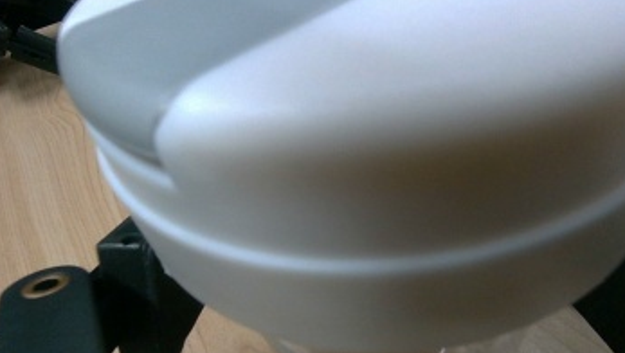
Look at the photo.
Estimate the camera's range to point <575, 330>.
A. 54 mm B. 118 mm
B.
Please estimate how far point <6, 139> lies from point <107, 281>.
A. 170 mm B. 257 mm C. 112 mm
B.
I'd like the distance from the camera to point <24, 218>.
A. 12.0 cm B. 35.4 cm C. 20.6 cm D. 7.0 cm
C.
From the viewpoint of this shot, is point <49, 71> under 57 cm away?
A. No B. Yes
B.
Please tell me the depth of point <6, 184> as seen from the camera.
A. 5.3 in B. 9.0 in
B.
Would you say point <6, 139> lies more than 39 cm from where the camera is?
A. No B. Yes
A.
